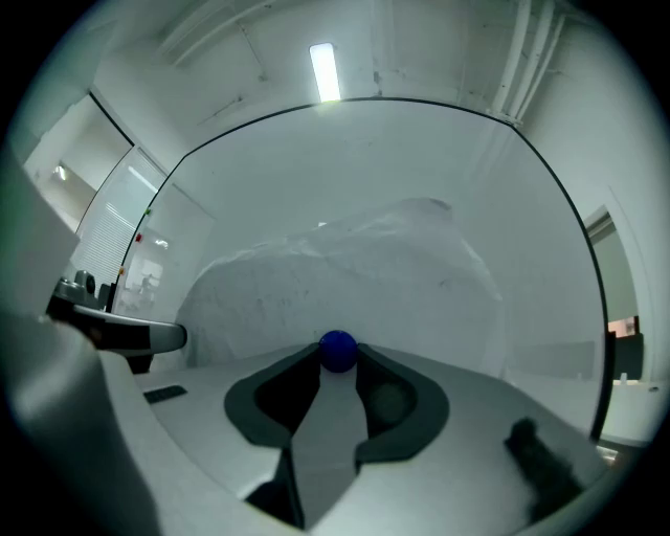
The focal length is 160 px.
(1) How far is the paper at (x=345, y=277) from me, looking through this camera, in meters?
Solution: 0.130 meters
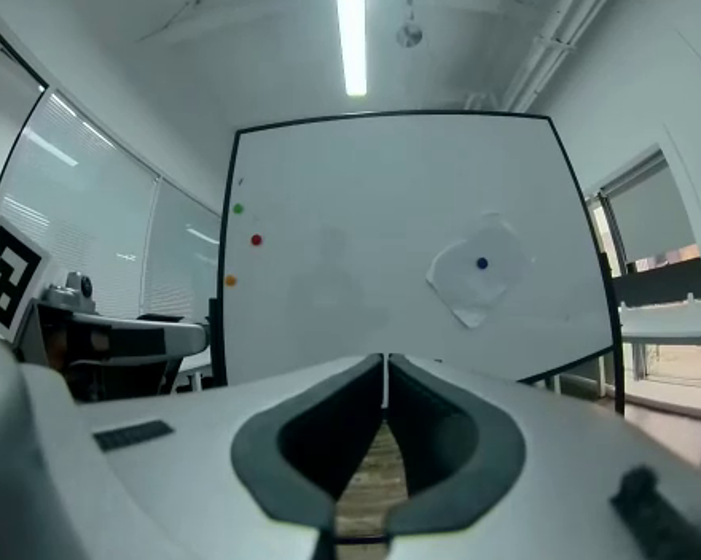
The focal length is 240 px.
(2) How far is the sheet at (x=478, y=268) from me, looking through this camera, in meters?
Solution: 0.594 meters
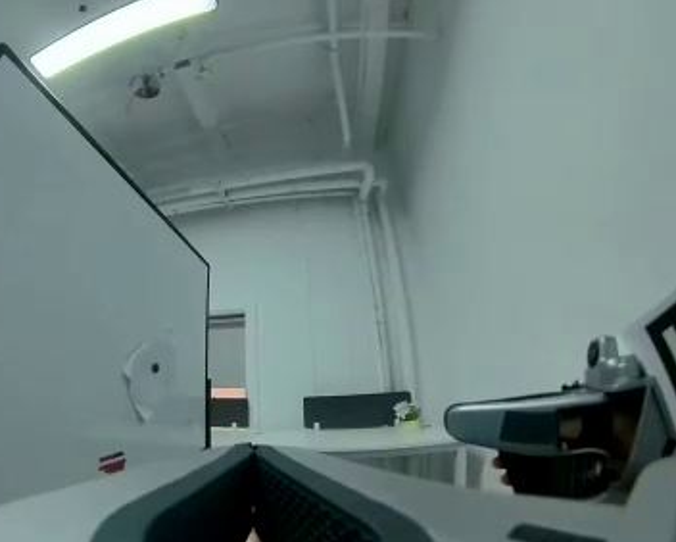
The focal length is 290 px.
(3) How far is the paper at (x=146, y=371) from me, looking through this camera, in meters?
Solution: 0.689 meters
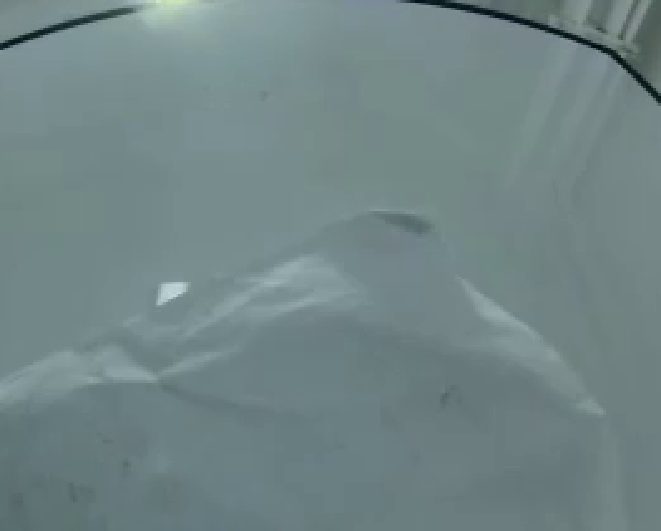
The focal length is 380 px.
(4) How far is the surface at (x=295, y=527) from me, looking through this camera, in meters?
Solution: 0.101 meters
